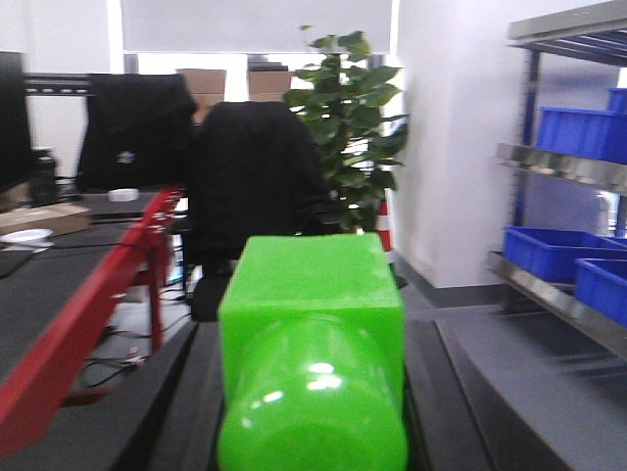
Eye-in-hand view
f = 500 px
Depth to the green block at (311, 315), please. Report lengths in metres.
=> I'd estimate 0.088 m.
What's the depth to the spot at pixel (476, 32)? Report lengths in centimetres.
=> Close to 224.8 cm.
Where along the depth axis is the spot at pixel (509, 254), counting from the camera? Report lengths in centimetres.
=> Its depth is about 232.7 cm.
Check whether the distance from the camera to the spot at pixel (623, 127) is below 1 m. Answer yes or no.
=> No.
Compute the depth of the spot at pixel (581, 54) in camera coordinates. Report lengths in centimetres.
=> I'd say 217.4 cm.
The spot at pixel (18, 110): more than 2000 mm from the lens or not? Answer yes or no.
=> No.
